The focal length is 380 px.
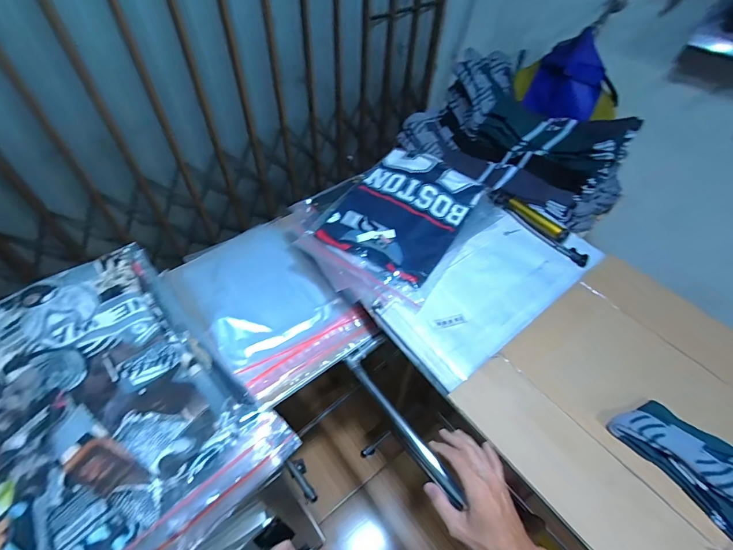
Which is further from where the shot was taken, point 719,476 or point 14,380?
point 719,476

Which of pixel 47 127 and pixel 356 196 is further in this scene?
pixel 47 127

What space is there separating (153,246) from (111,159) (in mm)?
423

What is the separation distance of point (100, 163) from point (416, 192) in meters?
1.15

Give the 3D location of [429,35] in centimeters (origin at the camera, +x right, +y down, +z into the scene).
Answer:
(30.3, -114.9, 180.9)

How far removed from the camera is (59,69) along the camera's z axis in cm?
107.3

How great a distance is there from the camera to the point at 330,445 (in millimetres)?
1462

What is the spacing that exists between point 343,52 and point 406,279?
1306 mm

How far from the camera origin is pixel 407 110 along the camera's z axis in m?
2.04

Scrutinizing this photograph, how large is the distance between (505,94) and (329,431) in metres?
1.32

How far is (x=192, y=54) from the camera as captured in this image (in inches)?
49.20

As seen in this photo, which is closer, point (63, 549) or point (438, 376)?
point (63, 549)

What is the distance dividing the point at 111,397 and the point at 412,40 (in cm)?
190.0

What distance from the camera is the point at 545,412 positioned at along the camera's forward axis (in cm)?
58.5

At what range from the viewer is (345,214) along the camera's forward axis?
0.81 metres

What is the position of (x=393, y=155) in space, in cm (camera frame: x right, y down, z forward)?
(6.6, -29.6, 93.2)

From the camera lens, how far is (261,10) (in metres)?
1.29

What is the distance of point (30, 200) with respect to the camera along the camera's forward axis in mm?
1263

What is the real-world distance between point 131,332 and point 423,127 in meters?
0.90

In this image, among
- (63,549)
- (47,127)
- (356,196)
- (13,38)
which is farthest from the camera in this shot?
(47,127)

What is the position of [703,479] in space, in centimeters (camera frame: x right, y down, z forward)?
(44.5, 27.0, 49.7)

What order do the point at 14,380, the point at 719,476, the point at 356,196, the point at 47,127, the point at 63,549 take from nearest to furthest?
the point at 63,549 → the point at 14,380 → the point at 719,476 → the point at 356,196 → the point at 47,127

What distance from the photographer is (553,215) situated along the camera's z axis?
858 mm
